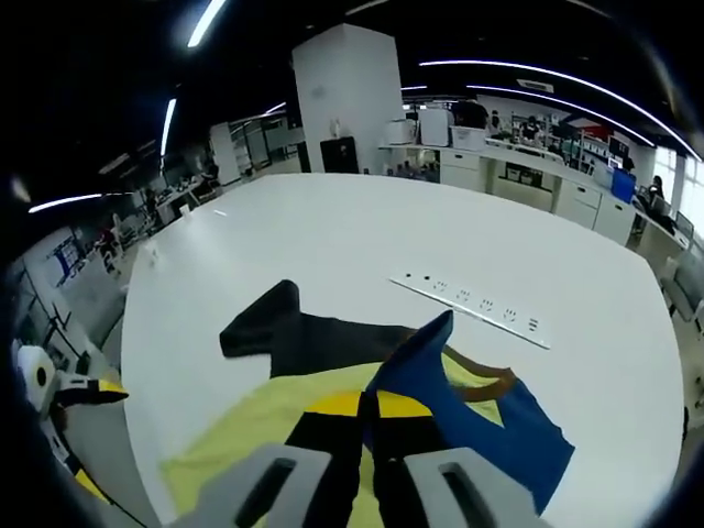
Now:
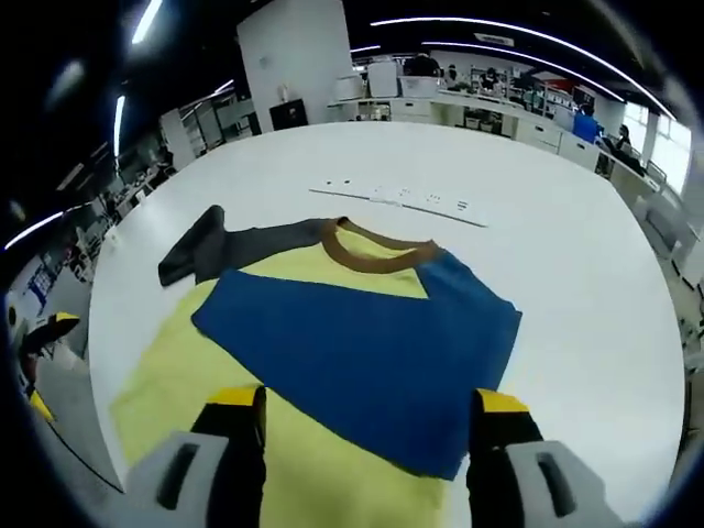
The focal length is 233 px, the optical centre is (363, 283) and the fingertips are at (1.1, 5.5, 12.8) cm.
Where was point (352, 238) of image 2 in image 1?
[446, 361]
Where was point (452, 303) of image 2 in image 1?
[522, 432]
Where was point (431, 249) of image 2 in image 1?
[510, 380]
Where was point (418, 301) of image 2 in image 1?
[496, 429]
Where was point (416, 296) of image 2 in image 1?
[494, 424]
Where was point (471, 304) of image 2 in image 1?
[533, 431]
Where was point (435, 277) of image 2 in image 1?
[510, 408]
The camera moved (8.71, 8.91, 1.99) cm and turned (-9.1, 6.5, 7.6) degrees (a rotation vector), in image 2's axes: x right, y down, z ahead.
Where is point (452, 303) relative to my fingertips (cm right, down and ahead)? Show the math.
Same point in image 1: (522, 432)
Lens distortion: too large to triangulate
Estimated depth ≈ 19.0 cm
Right of the camera ≈ 7.7 cm
Down from the camera ≈ 1.7 cm
Offset = (right, down, depth) - fingertips = (7.7, 1.7, 19.0) - (1.1, 5.5, 12.8) = (6.6, -3.8, 6.2) cm
Between the fingers? no
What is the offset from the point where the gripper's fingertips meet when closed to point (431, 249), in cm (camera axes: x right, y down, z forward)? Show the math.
Same point in image 1: (510, 380)
Lens distortion: too large to triangulate
Estimated depth ≈ 23.4 cm
Right of the camera ≈ 7.2 cm
Down from the camera ≈ -3.6 cm
Offset = (right, down, depth) - fingertips = (7.2, -3.6, 23.4) - (1.1, 5.5, 12.8) = (6.1, -9.1, 10.6) cm
Between the fingers? no
